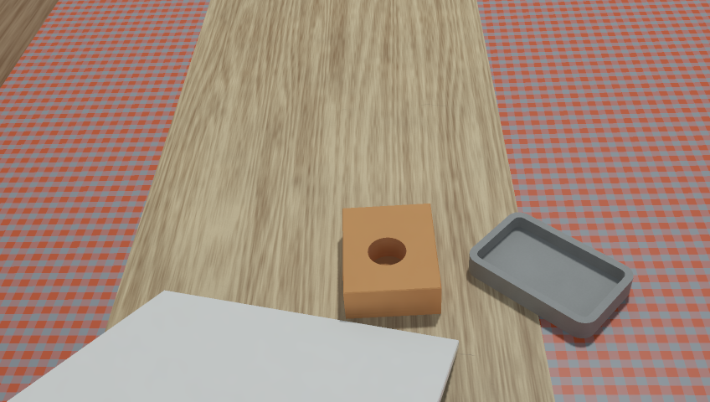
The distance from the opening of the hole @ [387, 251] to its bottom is 0.015 m.
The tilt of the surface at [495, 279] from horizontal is 89°.
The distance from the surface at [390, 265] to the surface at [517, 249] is 0.078 m.
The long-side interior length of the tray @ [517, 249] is 0.070 m.
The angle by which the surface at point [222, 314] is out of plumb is 62°.
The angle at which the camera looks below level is 42°.
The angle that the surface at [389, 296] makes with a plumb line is 0°.
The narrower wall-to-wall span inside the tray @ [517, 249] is 0.042 m.
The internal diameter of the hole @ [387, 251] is 0.021 m.
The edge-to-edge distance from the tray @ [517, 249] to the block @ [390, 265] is 0.019 m.
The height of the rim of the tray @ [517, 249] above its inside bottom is 0.008 m.
